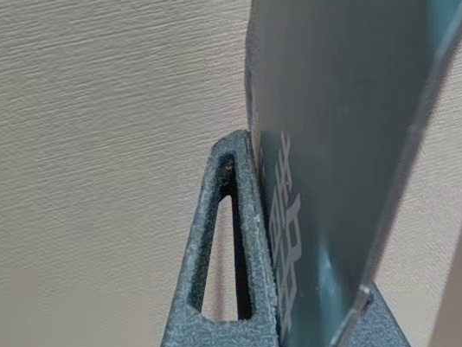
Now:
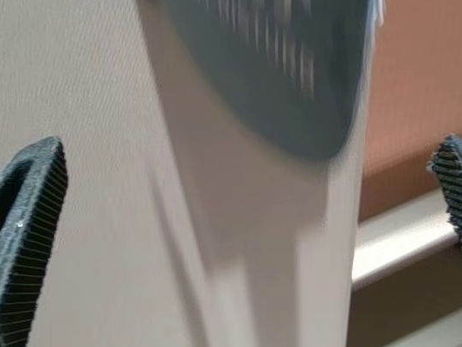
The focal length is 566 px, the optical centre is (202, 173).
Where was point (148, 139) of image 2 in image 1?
[442, 238]
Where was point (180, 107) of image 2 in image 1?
out of view
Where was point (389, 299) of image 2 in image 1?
out of view
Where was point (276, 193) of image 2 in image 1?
out of view
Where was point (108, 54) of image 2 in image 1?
[449, 160]
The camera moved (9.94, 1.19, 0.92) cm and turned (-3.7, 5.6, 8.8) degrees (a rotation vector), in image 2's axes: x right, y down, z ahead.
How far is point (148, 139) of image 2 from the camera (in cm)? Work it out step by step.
Same point in image 1: (442, 238)
Lens distortion: small
With the camera's turn undone = (442, 238) rotated by (3.7, -5.6, -8.8) degrees = (383, 168)
Disparity in x = 383 - 148 = 235 px
Pixels from centre = 383 - 202 = 181 px
Depth = (focal length * move right - pixels from centre * move ahead) / disparity = (566 * 9.94 - 181 * 0.92) / 235 = (5626.04 - 166.52) / 235 = 5459.52 / 235 = 23.2 cm
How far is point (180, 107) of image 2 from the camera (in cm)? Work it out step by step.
Same point in image 1: out of view, so can't triangulate
Estimated depth: about 22.8 cm
